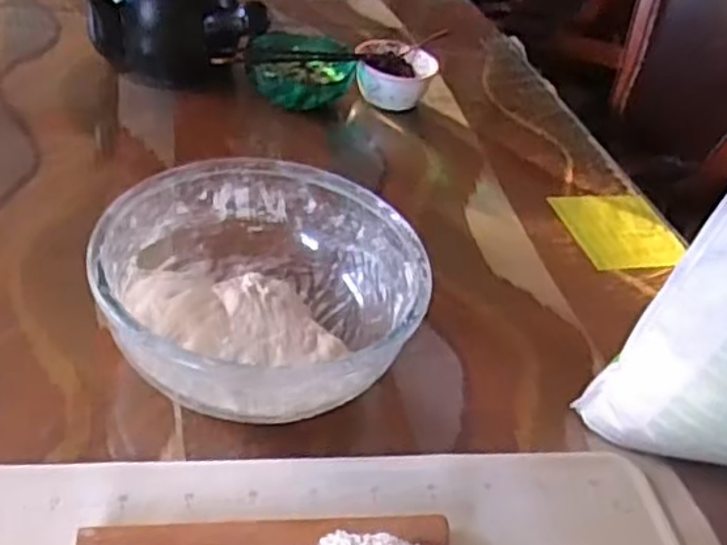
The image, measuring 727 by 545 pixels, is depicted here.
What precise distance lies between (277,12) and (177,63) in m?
0.31

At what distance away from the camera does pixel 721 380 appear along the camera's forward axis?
2.008 feet

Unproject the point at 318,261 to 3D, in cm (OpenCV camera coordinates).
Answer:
(-4.6, -1.2, 80.6)

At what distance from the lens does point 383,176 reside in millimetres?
1020

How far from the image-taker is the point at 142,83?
1069 millimetres

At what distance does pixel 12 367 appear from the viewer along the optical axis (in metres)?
0.68

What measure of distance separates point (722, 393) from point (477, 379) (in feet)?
0.74

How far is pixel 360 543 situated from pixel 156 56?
0.75m

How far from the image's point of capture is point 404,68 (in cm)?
114.0

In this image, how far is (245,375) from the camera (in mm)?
597

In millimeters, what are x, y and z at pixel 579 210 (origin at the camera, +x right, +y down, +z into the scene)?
(282, -81, 1016)

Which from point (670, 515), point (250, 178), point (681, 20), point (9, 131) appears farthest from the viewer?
point (681, 20)

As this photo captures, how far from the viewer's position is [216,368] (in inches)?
23.38

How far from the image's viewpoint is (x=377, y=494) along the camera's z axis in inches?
25.10

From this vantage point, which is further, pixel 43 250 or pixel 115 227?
pixel 43 250

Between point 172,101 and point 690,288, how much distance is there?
2.478 feet

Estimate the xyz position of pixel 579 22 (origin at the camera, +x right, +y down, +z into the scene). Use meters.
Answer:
(0.558, -0.644, 2.009)

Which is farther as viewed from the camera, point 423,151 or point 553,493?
point 423,151

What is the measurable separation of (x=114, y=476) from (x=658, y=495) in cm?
46.0

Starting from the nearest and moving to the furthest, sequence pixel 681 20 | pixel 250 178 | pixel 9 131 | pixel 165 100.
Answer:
pixel 250 178 → pixel 9 131 → pixel 165 100 → pixel 681 20

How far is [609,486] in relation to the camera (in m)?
0.68

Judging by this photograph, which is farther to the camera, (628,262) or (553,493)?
(628,262)

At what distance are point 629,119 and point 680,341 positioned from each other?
126.7 centimetres
